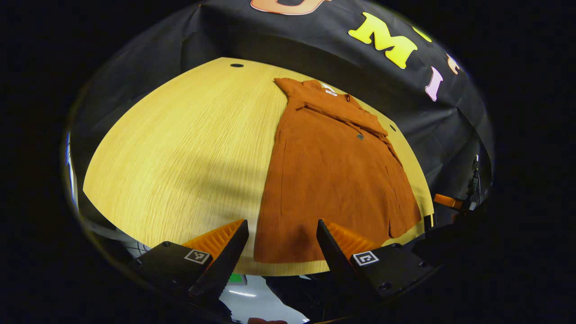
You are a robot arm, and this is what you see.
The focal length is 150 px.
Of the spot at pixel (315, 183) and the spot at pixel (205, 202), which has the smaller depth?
The spot at pixel (205, 202).

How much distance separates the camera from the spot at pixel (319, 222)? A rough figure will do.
14 cm.

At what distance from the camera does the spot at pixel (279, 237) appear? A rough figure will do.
15 cm.

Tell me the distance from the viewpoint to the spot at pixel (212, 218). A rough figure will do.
13 cm.

